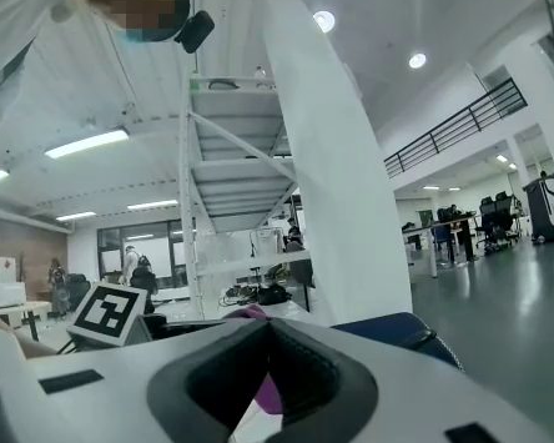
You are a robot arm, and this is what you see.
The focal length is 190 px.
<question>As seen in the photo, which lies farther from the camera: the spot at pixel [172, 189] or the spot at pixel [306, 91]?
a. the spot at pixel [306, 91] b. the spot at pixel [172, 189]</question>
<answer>b</answer>
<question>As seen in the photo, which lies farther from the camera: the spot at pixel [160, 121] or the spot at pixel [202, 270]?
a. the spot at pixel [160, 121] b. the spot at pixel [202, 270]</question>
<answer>a</answer>
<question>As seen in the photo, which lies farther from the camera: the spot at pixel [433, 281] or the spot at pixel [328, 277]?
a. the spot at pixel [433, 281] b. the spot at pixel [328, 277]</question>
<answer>a</answer>
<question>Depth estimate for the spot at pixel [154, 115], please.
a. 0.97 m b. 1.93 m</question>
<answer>b</answer>
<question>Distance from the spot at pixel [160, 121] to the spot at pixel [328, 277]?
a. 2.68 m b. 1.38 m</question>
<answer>a</answer>
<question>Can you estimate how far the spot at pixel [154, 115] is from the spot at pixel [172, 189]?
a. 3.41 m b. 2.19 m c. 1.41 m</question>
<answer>b</answer>
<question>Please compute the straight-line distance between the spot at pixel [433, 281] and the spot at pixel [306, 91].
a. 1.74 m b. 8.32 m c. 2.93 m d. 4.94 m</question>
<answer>c</answer>
